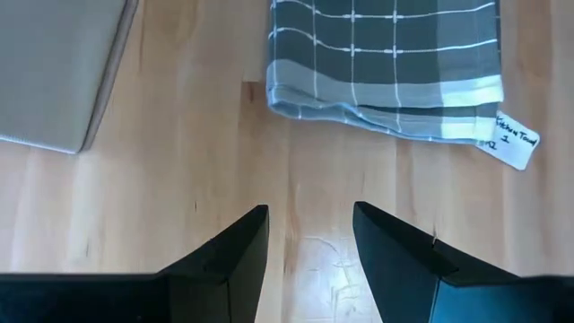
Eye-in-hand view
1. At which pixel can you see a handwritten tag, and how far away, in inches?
x=514, y=141, 9.4 in
